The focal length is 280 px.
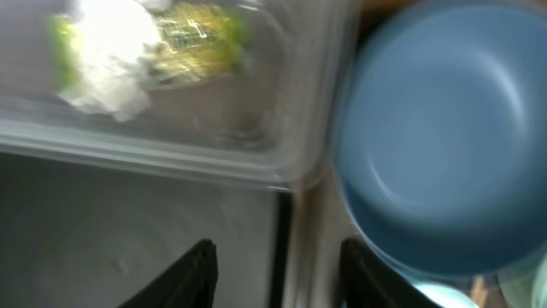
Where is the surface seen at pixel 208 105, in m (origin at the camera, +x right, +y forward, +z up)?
(-0.053, 0.216, 0.038)

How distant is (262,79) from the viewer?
0.218 metres

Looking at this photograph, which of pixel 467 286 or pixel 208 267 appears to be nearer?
pixel 208 267

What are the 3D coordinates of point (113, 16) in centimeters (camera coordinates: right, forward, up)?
(-11.6, 19.7, 9.9)

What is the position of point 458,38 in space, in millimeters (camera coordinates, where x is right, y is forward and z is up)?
(146, 219, 92)

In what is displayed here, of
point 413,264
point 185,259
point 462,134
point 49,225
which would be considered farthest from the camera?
point 462,134

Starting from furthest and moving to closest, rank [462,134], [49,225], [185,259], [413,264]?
[462,134] → [49,225] → [413,264] → [185,259]

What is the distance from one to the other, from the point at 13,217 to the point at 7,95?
9.3 centimetres

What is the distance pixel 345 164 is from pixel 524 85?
15.2cm

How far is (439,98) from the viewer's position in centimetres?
23.4

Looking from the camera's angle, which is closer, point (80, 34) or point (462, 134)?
point (80, 34)

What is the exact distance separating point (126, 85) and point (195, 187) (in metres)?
0.093

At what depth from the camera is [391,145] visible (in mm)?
234

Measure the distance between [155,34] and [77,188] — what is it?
0.134m

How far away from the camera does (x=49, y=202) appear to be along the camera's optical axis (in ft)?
0.703

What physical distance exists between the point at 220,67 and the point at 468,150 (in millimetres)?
224

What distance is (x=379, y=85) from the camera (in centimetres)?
22.6

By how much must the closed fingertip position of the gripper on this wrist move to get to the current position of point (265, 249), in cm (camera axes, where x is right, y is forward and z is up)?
(-0.8, 13.9, -4.6)

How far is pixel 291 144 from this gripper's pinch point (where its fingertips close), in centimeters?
13.8

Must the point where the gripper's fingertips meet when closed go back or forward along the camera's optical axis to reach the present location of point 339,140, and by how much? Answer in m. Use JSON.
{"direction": "forward", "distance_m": 0.121}

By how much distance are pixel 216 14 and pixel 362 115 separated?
138 millimetres

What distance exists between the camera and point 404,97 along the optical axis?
0.758 ft

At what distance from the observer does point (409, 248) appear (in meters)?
0.209

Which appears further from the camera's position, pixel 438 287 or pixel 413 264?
pixel 438 287

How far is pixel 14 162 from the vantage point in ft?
0.685

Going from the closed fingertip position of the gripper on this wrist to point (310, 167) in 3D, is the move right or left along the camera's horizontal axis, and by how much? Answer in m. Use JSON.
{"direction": "right", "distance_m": 0.030}

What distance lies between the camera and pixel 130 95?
0.210 meters
